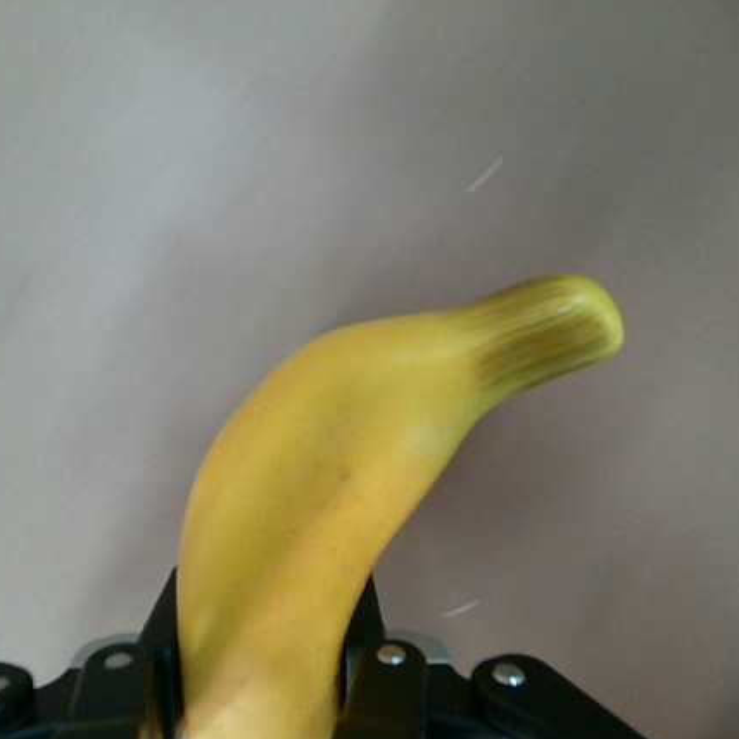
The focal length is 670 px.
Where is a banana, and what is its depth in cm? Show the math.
Position in the image: (330, 454)
Opposite edges: (184, 714), (484, 300)
Size in the image = sqrt((484 - 184)^2 + (714 - 300)^2) = 511 px
Real size: about 9.8 cm
Distance = focal length * real size / size in the image = 670 * 9.8 / 511 = 12.8 cm
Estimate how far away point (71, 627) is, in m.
0.213
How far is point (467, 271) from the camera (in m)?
0.207
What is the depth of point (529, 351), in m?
0.136
